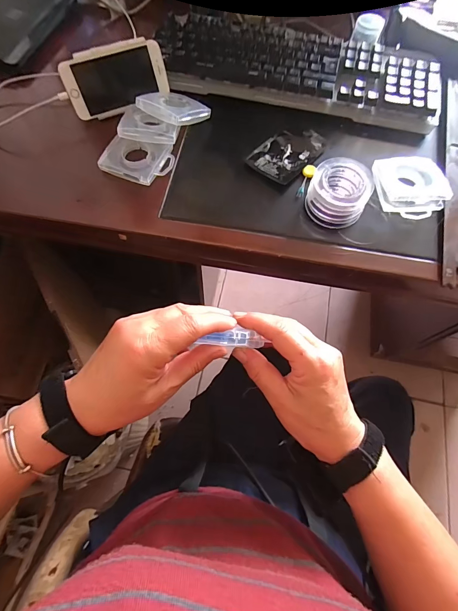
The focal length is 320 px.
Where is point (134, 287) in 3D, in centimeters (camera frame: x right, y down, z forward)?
(-29.0, -5.6, 96.5)

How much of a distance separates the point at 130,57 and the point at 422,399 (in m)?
1.183

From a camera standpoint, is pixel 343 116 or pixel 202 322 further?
pixel 343 116

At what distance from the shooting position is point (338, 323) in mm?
1163

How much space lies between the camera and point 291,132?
447mm

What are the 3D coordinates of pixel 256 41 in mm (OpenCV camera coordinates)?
(42, -397, 479)

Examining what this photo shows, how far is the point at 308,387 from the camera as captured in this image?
0.257 m

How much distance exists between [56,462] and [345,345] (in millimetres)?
1062

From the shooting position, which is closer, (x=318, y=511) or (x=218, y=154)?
(x=318, y=511)

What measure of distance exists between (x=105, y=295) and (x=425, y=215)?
0.803 m

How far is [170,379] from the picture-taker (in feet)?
0.831

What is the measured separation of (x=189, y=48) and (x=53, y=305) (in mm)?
441

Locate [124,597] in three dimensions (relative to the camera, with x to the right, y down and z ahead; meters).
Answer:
(-0.059, 0.165, 0.176)

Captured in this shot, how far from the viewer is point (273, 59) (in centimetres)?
46.6

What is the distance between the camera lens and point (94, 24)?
1.915 ft

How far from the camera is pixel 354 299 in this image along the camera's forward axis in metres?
1.160

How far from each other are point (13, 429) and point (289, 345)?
0.742 feet

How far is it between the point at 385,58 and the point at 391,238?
291mm

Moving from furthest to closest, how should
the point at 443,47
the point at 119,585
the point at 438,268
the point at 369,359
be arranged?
1. the point at 369,359
2. the point at 443,47
3. the point at 438,268
4. the point at 119,585

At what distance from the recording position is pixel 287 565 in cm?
25.3

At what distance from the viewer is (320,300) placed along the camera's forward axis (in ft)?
3.873

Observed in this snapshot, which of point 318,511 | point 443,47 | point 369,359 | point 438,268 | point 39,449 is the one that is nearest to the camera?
point 39,449
